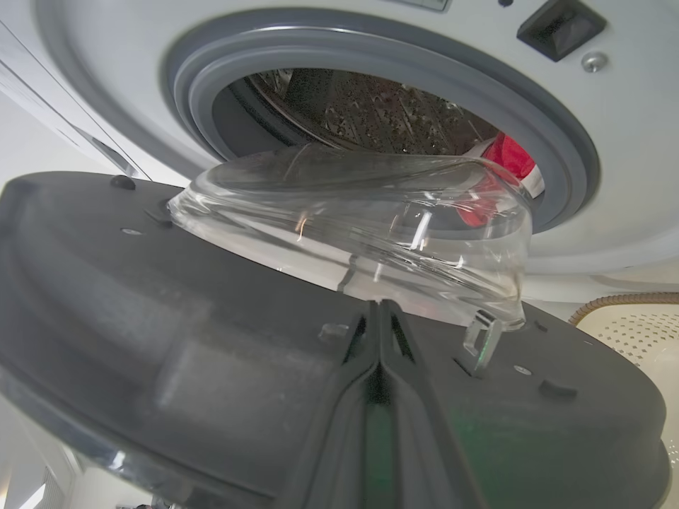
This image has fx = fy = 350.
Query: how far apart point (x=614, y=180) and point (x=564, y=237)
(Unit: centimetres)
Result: 14.1 centimetres
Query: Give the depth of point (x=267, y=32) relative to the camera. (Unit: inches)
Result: 7.0 inches
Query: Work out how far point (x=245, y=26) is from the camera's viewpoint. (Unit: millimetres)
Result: 181 millimetres
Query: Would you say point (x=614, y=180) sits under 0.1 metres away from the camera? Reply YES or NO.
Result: NO
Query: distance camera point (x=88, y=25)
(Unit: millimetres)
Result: 207 millimetres
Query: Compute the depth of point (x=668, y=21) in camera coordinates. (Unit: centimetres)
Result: 9.8 centimetres
